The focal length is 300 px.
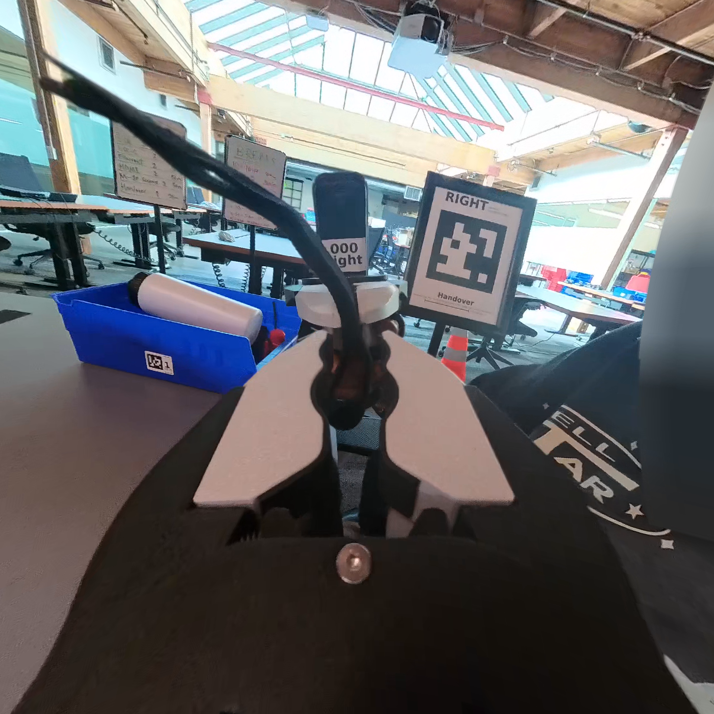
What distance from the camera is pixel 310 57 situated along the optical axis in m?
4.771

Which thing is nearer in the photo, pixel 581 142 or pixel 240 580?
pixel 240 580

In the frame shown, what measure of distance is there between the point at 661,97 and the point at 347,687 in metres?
5.891

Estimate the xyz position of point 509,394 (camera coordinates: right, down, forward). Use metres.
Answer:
(0.185, 0.046, 0.363)

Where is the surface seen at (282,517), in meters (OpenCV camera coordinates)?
(-0.015, 0.032, 0.059)

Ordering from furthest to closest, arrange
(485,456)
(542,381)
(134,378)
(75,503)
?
(134,378), (542,381), (75,503), (485,456)

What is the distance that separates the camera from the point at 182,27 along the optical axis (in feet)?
14.593

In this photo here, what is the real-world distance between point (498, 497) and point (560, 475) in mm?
17

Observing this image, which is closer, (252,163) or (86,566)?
(86,566)

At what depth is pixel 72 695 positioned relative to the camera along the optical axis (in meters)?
0.038

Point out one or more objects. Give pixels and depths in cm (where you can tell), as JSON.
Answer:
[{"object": "white bottle", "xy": [197, 301], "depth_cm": 49.1}, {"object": "orange cone", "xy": [456, 347], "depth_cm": 155.2}, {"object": "blue bin", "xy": [154, 340], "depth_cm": 40.7}, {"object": "long black cord", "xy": [216, 174]}]

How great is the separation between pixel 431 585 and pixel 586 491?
26.9 centimetres

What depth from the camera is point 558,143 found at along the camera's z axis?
4945 mm

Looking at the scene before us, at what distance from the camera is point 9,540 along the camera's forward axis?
0.729ft

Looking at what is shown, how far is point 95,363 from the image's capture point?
446 mm

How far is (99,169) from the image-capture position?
16.277 ft

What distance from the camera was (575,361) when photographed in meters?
0.327

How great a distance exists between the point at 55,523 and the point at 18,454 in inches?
4.22
